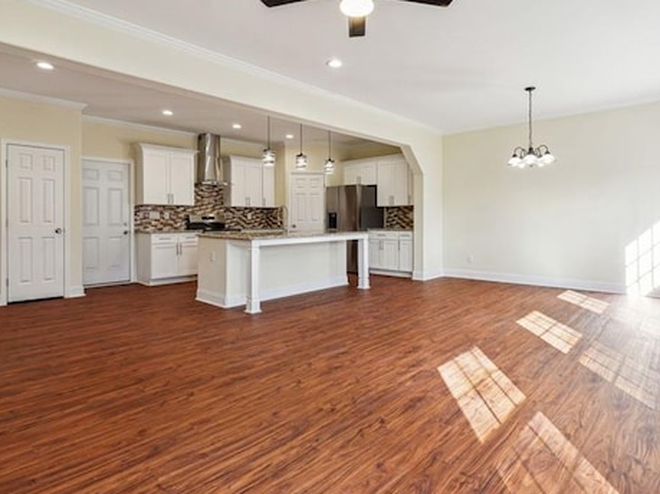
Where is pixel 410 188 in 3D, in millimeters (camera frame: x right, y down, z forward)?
(1589, -1147, 7554)

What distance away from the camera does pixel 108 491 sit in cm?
176

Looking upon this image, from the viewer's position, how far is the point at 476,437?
6.86 feet

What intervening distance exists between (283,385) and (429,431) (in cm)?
107

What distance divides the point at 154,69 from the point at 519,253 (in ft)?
19.7

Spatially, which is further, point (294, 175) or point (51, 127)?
point (294, 175)

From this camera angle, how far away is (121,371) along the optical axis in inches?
122

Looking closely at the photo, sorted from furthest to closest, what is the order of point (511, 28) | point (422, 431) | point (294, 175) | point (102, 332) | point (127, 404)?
point (294, 175)
point (102, 332)
point (511, 28)
point (127, 404)
point (422, 431)

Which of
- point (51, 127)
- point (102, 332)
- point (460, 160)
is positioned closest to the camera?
point (102, 332)

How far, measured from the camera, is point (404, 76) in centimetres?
447

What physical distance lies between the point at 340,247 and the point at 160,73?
12.9ft

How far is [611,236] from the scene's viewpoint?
5.68 m

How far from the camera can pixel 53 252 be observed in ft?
19.1

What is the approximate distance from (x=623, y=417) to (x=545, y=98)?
4.40m

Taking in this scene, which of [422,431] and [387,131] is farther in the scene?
[387,131]

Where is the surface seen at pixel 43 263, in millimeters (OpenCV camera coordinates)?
(-4030, 222, 5744)

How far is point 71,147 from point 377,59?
4716mm

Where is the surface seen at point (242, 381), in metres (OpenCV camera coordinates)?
(-0.62, 0.96, 2.88)

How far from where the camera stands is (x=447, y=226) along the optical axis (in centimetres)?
752

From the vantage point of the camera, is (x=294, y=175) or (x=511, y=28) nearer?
(x=511, y=28)

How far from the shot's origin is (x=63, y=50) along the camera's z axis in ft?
9.90

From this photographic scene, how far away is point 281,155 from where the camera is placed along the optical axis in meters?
8.65

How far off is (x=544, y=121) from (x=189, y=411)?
6.52m
